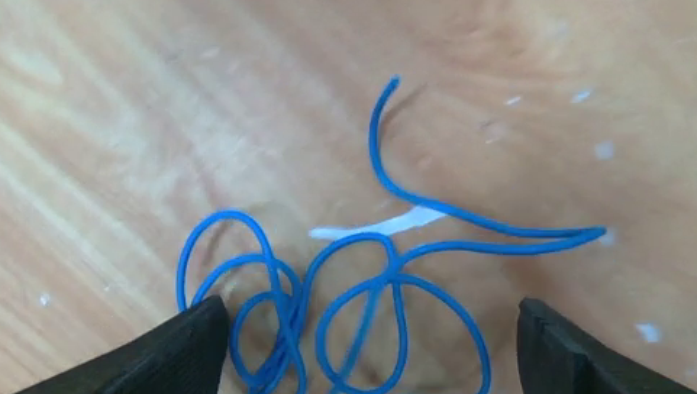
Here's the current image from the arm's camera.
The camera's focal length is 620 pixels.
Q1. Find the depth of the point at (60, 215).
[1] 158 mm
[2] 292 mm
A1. 1

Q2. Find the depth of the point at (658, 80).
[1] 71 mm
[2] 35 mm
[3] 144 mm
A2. 3

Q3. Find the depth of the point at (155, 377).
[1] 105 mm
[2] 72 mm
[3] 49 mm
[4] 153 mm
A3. 1

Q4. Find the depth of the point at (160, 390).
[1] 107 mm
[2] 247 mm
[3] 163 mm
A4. 1

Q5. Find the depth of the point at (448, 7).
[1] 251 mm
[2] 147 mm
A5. 2

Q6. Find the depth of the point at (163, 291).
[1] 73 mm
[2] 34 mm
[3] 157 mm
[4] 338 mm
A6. 3

